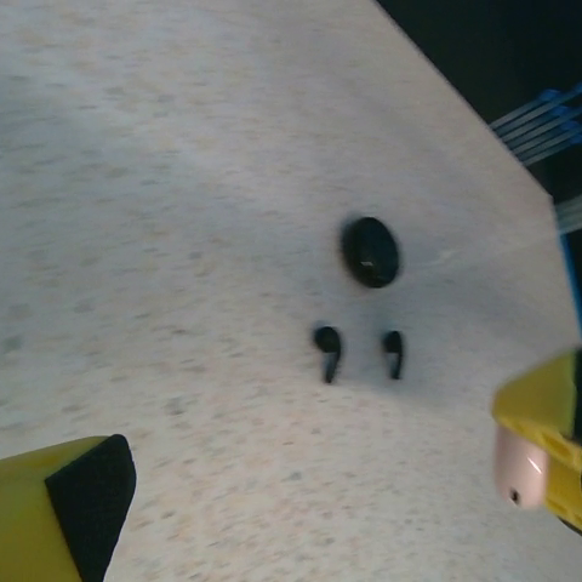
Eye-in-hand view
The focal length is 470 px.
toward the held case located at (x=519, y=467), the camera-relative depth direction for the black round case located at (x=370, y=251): closer
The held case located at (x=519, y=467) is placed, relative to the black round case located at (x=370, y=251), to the right in this shot.
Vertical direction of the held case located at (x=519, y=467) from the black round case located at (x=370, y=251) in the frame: down
